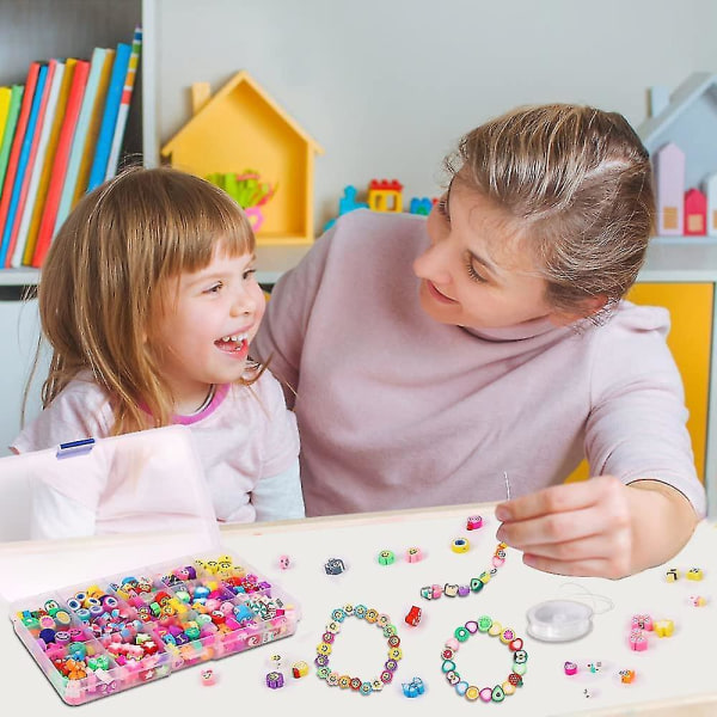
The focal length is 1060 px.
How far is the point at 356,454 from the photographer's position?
136 centimetres

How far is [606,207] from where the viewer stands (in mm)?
1080

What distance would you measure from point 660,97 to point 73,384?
1910mm

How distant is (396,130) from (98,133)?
2.47 ft

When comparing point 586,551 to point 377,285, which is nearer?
point 586,551

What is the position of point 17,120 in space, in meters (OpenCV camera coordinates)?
(-0.62, -0.43, 1.92)

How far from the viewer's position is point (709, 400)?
2.20 metres

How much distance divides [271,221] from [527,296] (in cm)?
134

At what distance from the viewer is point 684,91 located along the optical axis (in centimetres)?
248

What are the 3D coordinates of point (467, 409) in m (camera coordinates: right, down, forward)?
(0.14, 0.06, 1.32)

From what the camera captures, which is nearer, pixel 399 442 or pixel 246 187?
pixel 399 442

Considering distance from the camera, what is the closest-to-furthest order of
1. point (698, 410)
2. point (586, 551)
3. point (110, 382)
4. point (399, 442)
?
point (586, 551) < point (110, 382) < point (399, 442) < point (698, 410)

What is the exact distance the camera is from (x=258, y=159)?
2.34 metres

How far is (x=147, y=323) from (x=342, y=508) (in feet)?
1.31

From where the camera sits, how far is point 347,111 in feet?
7.90

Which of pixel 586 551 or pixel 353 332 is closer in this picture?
pixel 586 551

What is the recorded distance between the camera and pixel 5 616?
0.78 m

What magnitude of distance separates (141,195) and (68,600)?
502 mm

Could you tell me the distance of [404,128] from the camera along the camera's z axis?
2.45m

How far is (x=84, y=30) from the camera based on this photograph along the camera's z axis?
209 cm

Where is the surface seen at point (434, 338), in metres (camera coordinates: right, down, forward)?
(0.09, -0.02, 1.32)

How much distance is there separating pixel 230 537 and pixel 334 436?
1.51 feet

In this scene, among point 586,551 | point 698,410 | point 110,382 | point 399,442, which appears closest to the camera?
point 586,551
